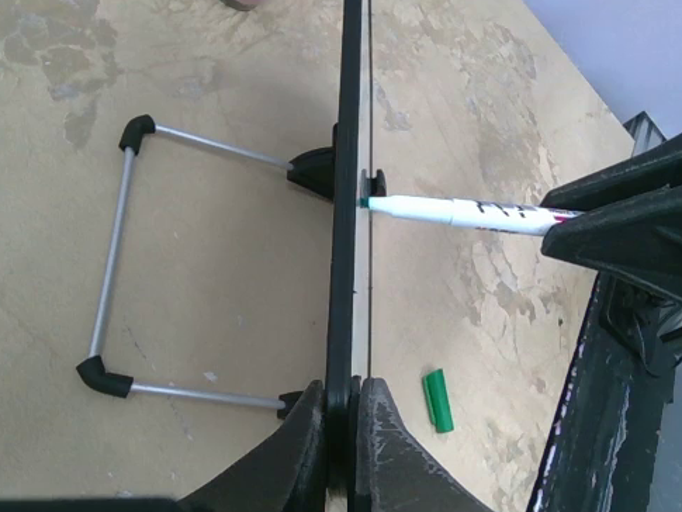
1. need distance the surface at (395, 139) to the surface at (577, 75)
In m, please. Leave out the unit.
0.371
2. How far is the surface at (395, 139) from me, looking through this camera? In m, please. Leave out the unit.
0.484
3. Who's closer to the camera, the surface at (535, 68) or the surface at (279, 456)?
surface at (279, 456)
4. So how much further back is the surface at (283, 23) than the surface at (180, 322), then? In m, please. Leave out the unit.
0.142
